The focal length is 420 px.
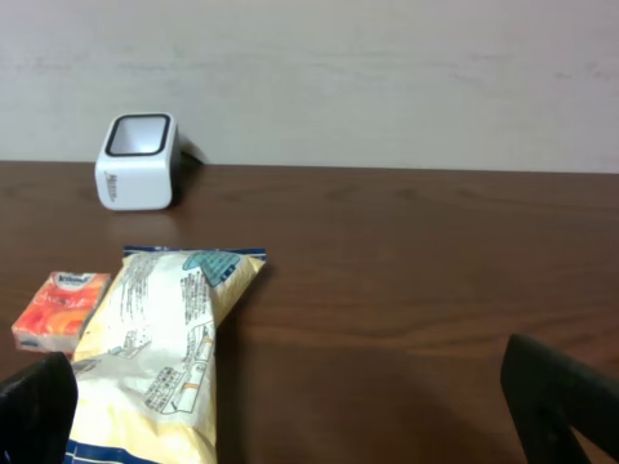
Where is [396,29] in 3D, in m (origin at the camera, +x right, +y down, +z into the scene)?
(0.102, -0.241, 0.501)

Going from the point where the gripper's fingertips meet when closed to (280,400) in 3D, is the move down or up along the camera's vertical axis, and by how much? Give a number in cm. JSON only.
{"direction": "down", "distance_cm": 7.7}

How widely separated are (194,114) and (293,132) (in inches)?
5.47

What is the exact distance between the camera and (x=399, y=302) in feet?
1.18

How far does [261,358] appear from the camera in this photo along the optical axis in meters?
0.30

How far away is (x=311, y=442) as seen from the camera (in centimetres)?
25.2

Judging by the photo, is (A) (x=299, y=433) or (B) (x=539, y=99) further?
(B) (x=539, y=99)

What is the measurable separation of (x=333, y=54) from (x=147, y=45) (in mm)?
236

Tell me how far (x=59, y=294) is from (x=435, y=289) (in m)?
0.31

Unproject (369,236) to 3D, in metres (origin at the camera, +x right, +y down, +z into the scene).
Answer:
(0.062, 0.005, 0.447)

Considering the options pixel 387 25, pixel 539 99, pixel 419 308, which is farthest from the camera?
pixel 539 99

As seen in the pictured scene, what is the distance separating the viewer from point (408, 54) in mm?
518

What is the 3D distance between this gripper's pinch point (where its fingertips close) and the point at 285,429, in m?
0.19

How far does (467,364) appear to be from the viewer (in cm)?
30.7

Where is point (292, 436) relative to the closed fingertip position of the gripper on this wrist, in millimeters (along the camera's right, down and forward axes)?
(-4, 90, 160)

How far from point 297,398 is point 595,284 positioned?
0.29 meters

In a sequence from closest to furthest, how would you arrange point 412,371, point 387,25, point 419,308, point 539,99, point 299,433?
point 299,433 < point 412,371 < point 419,308 < point 387,25 < point 539,99

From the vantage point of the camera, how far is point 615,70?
52.4 cm

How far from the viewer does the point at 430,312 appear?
350 mm

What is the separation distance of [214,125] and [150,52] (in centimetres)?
12.2

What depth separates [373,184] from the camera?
1.818 ft

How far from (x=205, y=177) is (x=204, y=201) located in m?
0.07

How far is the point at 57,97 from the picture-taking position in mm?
556

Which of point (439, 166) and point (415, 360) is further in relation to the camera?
point (439, 166)

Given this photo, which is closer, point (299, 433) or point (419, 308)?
point (299, 433)

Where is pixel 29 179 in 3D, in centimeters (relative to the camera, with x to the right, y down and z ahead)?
(-39.3, -7.3, 55.5)

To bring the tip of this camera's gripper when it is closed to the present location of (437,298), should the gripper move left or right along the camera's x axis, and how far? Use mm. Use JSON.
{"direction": "right", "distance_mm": 116}
